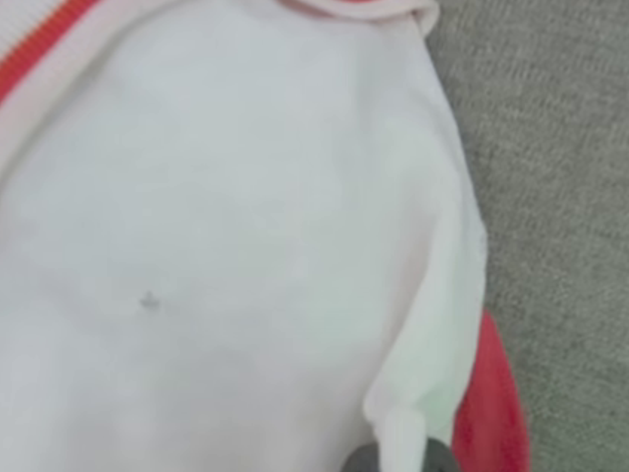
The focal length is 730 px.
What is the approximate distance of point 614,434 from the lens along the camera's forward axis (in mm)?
120

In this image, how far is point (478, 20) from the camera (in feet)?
0.476

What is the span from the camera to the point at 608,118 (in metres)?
0.135

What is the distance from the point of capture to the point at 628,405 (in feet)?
0.396

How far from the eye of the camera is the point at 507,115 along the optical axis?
139mm

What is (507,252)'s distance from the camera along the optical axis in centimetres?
13.2

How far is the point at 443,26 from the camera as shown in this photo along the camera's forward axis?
145 mm
